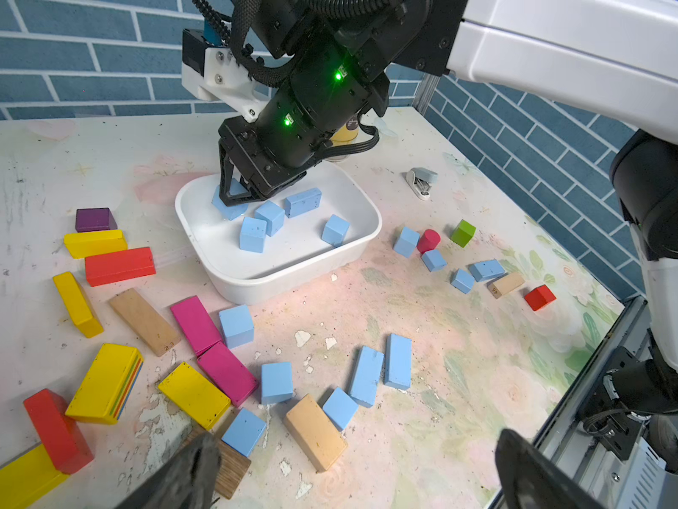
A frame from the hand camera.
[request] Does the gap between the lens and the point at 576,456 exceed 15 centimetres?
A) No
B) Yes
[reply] B
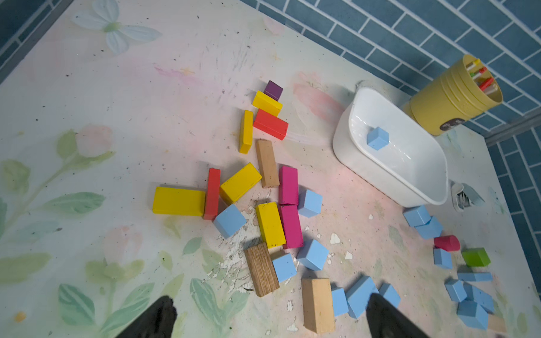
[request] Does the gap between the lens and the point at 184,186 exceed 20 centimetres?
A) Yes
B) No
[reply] A
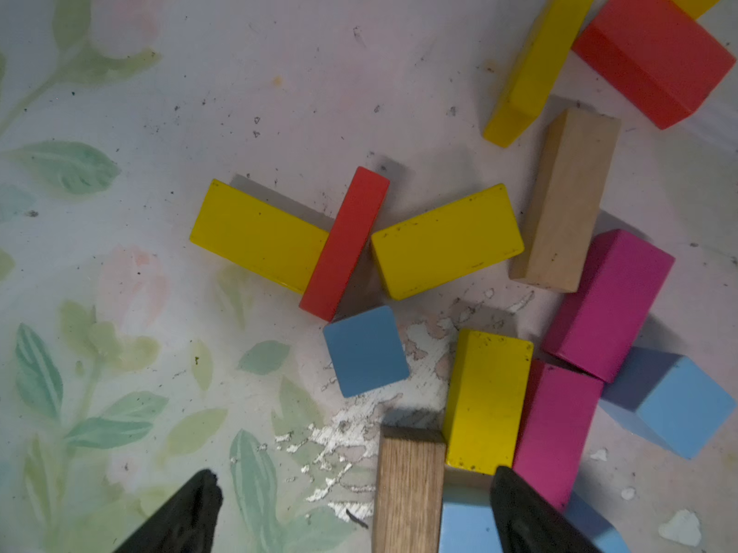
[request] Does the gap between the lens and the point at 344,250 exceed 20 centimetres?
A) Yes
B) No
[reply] B
